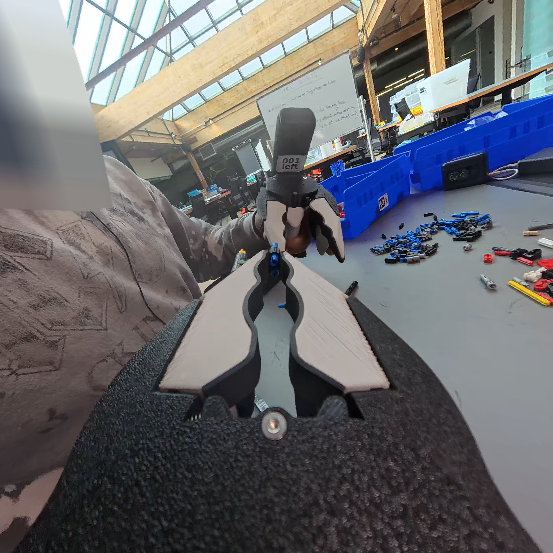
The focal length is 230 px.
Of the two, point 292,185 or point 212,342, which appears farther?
point 292,185

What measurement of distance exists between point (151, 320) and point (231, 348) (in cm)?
26.0

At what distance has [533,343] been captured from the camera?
6.95 inches

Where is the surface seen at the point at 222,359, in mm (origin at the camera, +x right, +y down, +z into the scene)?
(-17, 25, 71)

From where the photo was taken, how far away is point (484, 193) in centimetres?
43.8

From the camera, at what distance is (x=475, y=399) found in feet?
0.525

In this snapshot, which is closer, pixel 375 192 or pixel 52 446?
pixel 52 446

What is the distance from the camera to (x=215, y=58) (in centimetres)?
434.1

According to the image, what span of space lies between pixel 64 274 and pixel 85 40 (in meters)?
6.728

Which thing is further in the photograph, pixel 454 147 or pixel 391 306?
pixel 454 147

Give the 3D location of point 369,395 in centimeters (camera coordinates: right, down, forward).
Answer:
(2.5, 3.2, 6.2)

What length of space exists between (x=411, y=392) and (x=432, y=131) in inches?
140.42

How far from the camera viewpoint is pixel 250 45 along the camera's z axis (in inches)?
165.26

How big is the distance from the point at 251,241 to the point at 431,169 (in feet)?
1.569

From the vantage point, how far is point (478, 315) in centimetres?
21.7

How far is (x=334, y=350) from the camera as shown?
0.074m

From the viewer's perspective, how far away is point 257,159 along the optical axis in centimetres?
244.5
